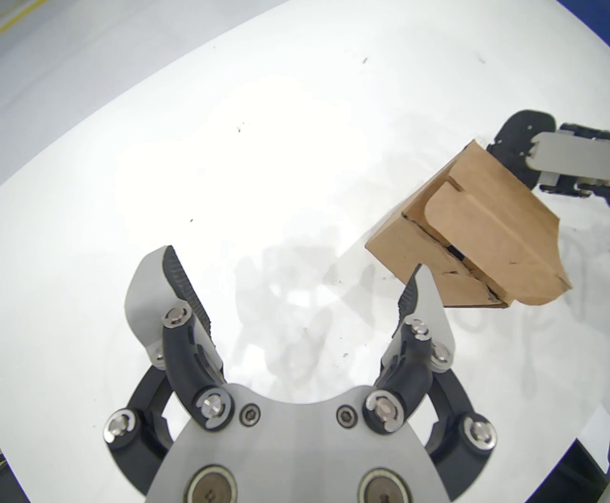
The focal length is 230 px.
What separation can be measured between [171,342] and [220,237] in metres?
0.16

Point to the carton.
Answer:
(477, 237)

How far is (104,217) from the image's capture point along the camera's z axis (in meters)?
0.22

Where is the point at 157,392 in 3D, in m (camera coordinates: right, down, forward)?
(-0.048, 0.047, 0.077)

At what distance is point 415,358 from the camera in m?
0.08

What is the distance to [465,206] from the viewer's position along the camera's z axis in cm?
12.6

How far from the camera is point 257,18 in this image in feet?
0.93

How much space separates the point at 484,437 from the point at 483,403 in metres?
0.18

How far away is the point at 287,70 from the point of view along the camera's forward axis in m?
0.26

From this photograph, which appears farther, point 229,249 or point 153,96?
point 153,96

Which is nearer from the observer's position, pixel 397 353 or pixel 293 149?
pixel 397 353

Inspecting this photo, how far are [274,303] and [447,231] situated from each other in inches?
5.67

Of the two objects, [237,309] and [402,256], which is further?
[237,309]

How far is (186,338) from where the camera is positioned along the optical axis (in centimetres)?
7.2

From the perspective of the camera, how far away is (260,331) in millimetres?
202

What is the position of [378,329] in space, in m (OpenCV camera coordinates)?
(0.073, 0.065, 0.203)

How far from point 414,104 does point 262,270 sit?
0.842ft

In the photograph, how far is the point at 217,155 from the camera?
0.781ft
